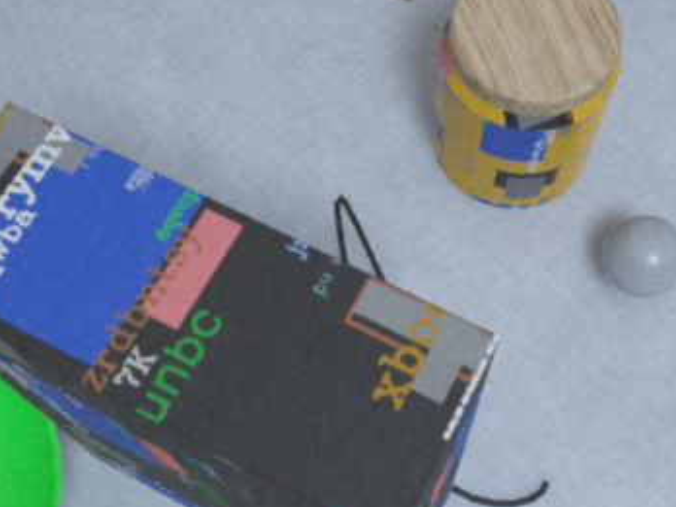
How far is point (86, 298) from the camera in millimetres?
274

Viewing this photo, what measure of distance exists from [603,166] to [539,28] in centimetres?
11.7

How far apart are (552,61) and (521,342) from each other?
0.14 metres

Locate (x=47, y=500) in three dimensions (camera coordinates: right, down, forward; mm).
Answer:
(-130, 111, 443)

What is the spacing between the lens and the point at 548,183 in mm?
506

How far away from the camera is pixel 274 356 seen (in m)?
0.26

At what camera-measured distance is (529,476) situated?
1.547 feet

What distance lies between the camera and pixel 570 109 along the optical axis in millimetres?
450

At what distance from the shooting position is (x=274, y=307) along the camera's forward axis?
270mm

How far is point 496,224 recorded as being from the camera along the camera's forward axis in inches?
20.87

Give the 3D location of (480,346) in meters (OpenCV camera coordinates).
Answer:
(0.039, 0.025, 0.263)

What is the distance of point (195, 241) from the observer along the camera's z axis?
0.28 m

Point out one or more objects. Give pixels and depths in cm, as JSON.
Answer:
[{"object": "box", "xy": [202, 350], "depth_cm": 26.6}, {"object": "ball", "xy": [645, 257], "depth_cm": 47.4}]
